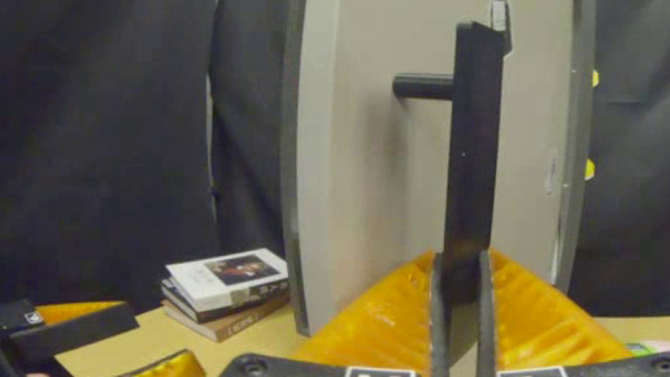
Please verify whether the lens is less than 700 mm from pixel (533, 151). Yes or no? Yes.
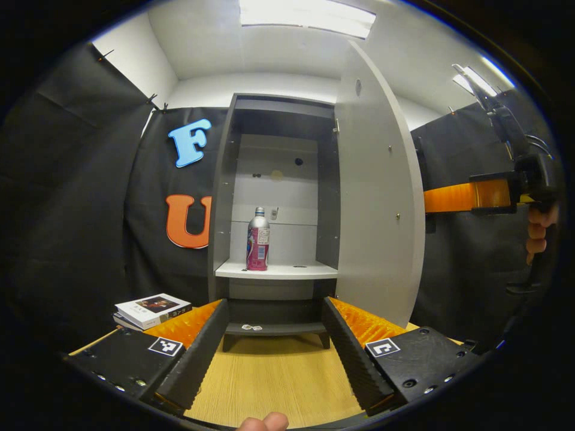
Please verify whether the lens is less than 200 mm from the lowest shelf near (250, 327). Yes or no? No.
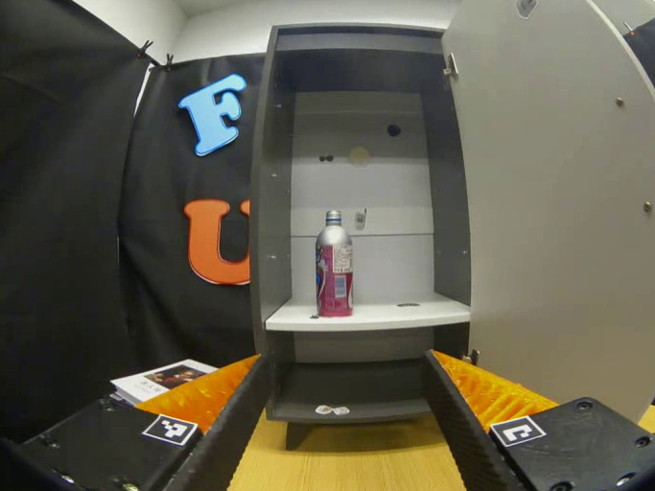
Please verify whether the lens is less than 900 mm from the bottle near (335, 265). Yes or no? Yes.
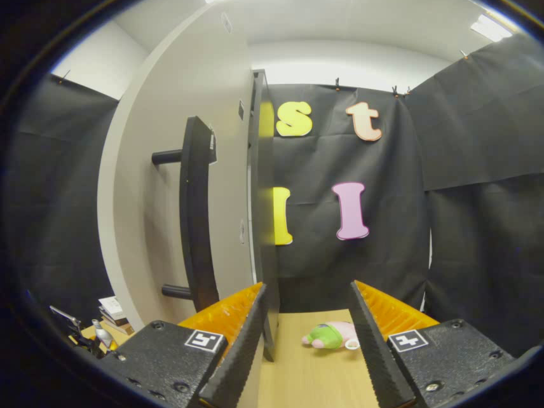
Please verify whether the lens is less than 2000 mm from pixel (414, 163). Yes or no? Yes.
